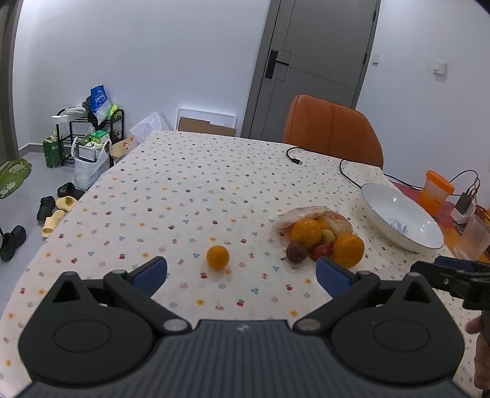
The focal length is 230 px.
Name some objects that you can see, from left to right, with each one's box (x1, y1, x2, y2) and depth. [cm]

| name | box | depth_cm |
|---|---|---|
| yellow shoe | [41, 210, 66, 238] | 101.3 |
| yellow shoe | [55, 196, 77, 212] | 119.2 |
| black metal rack | [56, 108, 125, 167] | 152.4 |
| clear plastic bag | [71, 138, 111, 190] | 135.0 |
| clear plastic bag | [129, 112, 168, 144] | 148.1 |
| small orange fruit | [206, 245, 230, 270] | 22.0 |
| brown leather chair | [283, 94, 383, 168] | 73.3 |
| small orange fruit | [290, 218, 322, 249] | 26.2 |
| red fruit | [310, 242, 333, 261] | 25.3 |
| small orange fruit | [315, 217, 330, 230] | 29.7 |
| small orange fruit | [332, 234, 364, 268] | 24.6 |
| white bowl | [361, 183, 444, 252] | 38.9 |
| orange plastic cup | [418, 170, 454, 217] | 44.0 |

